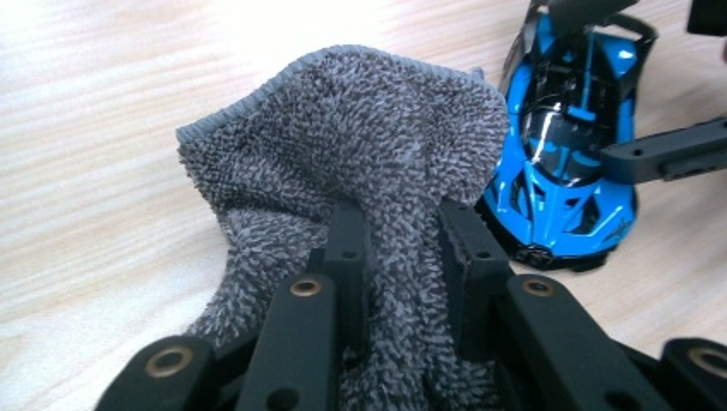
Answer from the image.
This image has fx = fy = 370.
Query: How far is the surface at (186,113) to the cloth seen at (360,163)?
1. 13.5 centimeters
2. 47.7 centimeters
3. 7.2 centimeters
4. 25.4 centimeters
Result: 1
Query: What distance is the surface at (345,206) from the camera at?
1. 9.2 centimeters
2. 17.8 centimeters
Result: 1
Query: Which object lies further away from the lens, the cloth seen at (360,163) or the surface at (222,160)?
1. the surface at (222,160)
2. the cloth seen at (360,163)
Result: 1
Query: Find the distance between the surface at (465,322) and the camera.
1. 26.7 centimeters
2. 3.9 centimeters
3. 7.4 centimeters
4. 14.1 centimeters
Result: 3
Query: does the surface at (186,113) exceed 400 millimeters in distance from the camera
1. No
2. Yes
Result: 1
